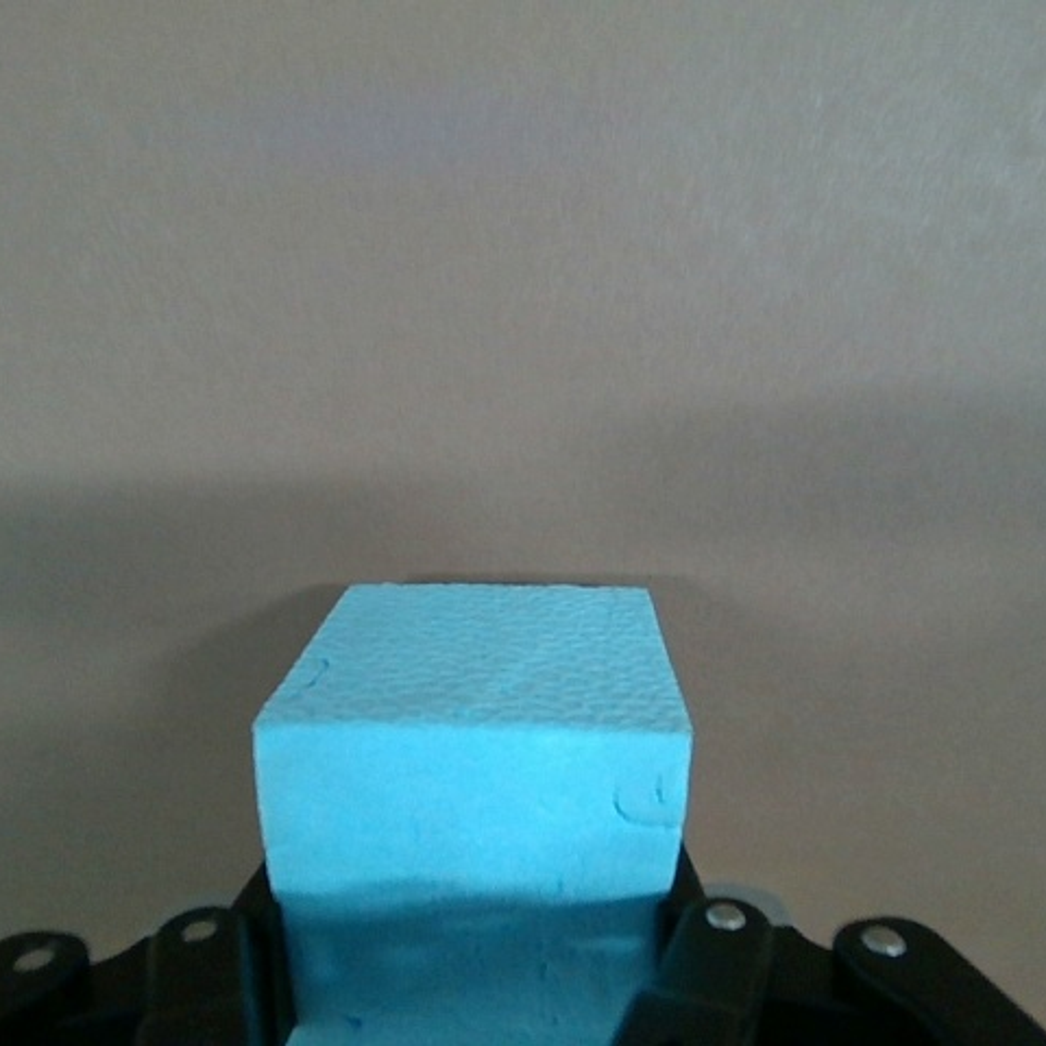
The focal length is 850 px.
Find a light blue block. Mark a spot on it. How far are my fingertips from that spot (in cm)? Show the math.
Where the fingertips would meet: pixel (486, 833), depth ≈ 16.4 cm
Light blue block: pixel (476, 746), depth ≈ 10.7 cm
Ahead = object depth - fingertip depth = 10.7 - 16.4 = -5.7 cm
Right of the fingertips ≈ 0.2 cm
Down from the fingertips ≈ -3.2 cm
Straight-line distance = √(ahead² + right² + down²) = √((-5.7)² + 0.2² + (-3.2)²) = 6.5 cm
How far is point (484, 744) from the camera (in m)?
0.11
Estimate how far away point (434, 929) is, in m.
0.12
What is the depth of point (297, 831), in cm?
11.1
